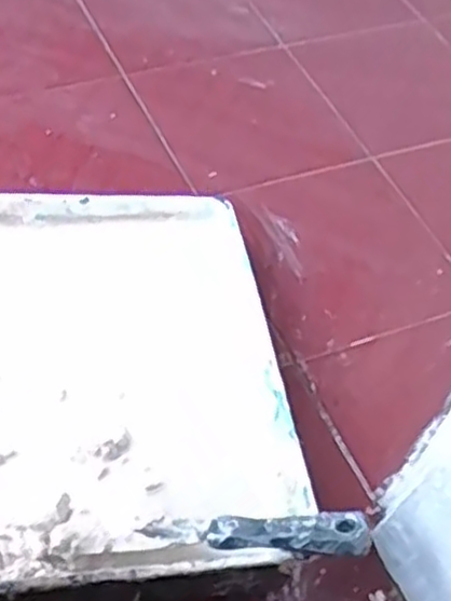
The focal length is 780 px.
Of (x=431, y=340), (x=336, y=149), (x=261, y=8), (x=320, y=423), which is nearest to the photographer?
(x=320, y=423)

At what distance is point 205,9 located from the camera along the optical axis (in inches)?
37.78

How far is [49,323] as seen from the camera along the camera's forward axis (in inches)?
24.88

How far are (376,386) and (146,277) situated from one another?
0.217 metres

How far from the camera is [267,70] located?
0.902m

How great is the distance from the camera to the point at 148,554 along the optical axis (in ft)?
1.582

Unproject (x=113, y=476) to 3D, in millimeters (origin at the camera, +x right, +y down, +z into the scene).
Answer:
(-81, 127, 552)

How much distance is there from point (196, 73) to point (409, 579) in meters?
0.577

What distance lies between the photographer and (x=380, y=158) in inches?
33.06

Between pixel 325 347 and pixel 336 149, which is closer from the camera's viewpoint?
pixel 325 347

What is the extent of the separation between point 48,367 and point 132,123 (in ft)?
1.050

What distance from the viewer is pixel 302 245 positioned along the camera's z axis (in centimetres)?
75.9

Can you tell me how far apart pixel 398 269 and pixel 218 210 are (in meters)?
0.180

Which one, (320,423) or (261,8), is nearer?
(320,423)

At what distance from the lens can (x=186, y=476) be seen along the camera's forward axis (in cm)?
55.5

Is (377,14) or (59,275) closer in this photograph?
(59,275)

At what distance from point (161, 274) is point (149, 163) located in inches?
6.47

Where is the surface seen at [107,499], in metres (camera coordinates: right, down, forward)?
(-0.083, 0.140, 0.537)

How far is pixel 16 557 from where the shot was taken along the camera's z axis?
19.15 inches

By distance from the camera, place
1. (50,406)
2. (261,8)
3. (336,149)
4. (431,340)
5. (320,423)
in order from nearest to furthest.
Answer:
(50,406) → (320,423) → (431,340) → (336,149) → (261,8)

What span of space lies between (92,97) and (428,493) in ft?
1.789

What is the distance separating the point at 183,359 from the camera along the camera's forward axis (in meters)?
0.615

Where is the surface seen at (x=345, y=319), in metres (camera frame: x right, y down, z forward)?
(0.107, 0.018, 0.714)
